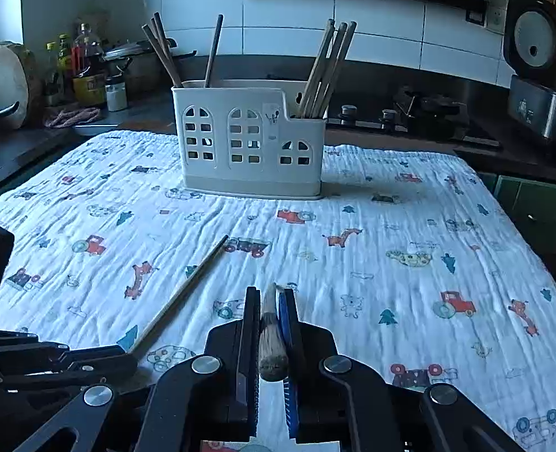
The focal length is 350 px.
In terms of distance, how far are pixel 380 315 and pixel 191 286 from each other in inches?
6.60

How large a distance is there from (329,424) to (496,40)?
142.0 cm

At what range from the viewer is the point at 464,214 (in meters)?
0.431

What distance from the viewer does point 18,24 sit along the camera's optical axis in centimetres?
75.2

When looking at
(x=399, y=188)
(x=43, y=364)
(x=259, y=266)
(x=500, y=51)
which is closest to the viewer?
(x=43, y=364)

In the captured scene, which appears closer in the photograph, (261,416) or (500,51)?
(261,416)

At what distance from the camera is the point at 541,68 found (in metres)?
0.848

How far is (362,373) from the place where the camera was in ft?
0.244

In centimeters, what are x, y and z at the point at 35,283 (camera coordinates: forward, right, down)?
(28.6, -24.7, 6.2)

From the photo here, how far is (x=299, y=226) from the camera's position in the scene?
1.273 feet

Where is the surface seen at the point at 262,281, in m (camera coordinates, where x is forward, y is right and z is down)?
(0.312, -0.014, 0.050)

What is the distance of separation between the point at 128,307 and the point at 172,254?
80mm

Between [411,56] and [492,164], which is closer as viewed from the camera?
[492,164]

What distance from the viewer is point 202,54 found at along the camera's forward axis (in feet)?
3.883

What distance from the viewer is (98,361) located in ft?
0.624

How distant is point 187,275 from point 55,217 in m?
0.233

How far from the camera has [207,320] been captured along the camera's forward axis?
269 millimetres

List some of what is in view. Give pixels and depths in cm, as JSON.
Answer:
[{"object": "white utensil holder", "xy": [252, 142], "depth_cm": 41.6}, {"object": "rice cooker", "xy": [538, 72], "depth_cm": 85.9}, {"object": "round wooden board", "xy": [0, 81], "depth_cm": 72.1}]
